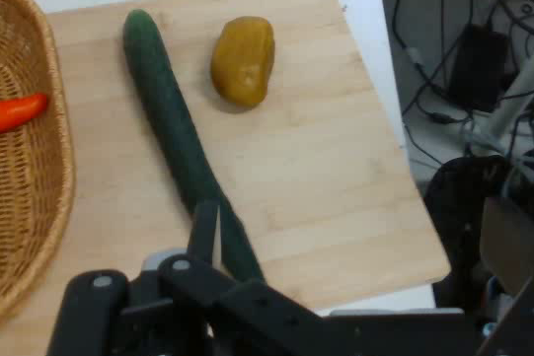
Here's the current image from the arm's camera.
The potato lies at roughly 0.542 metres from the camera.
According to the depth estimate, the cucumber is 0.521 metres from the camera.
